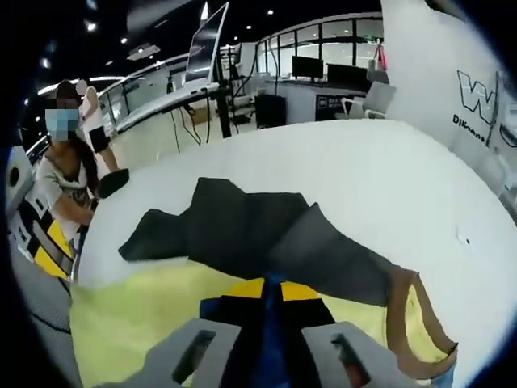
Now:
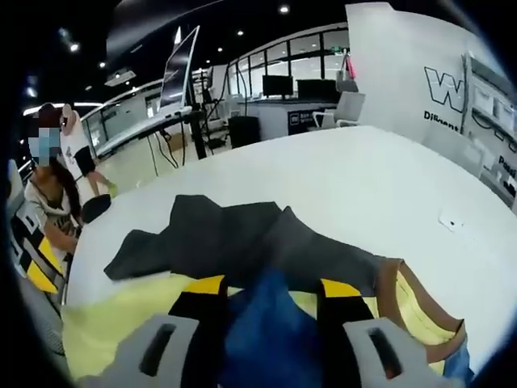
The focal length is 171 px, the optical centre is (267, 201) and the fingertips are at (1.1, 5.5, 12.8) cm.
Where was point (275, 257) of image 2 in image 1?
[298, 253]
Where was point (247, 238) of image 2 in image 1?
[271, 229]
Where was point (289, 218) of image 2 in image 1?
[316, 215]
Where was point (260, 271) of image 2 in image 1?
[281, 266]
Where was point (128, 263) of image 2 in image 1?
[144, 245]
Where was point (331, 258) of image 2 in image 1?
[351, 261]
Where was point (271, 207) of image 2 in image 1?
[297, 199]
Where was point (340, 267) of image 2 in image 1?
[357, 273]
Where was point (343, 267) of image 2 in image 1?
[360, 272]
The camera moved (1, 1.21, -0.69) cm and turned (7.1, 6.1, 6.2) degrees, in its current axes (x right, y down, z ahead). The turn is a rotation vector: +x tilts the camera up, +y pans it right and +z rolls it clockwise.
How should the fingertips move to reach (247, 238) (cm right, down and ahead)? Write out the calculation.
In image 1: (271, 229)
Lens distortion: small
Without the rotation = (271, 229) rotated by (-7.1, -6.1, -6.2) degrees = (257, 252)
Shift in y = 252 − 238 = 14 px
Pixels from centre = 252 − 201 = 51 px
Depth = (focal length × move down − pixels from centre × move ahead) / shift = (171 × 1.21 − 51 × (-0.69)) / 14 = (206.91 − (-35.19)) / 14 = 242.1 / 14 = 17.3 cm
Right of the camera = (x − centre x) × depth / focal length = (247 − 267) × 17.3 / 171 = -2.0 cm
Down from the camera = (y − centre y) × depth / focal length = (238 − 201) × 17.3 / 171 = 3.7 cm
From the fingertips = (right, down, depth) − fingertips = (-2.0, 3.7, 17.3) − (1.1, 5.5, 12.8) = (-3.1, -1.8, 4.5) cm
Between the fingers? no
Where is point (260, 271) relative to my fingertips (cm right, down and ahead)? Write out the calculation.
In image 1: (281, 266)
Lens distortion: small
Without the rotation = (281, 266) rotated by (-7.1, -6.1, -6.2) degrees = (272, 290)
Shift in y = 290 − 271 = 19 px
Pixels from centre = 290 − 201 = 89 px
Depth = (focal length × move down − pixels from centre × move ahead) / shift = (171 × 1.21 − 89 × (-0.69)) / 19 = (206.91 − (-61.41)) / 19 = 268.32 / 19 = 14.1 cm
Right of the camera ≈ -0.6 cm
Down from the camera ≈ 6.1 cm
From the fingertips = (right, down, depth) − fingertips = (-0.6, 6.1, 14.1) − (1.1, 5.5, 12.8) = (-1.7, 0.6, 1.3) cm
Between the fingers? maybe
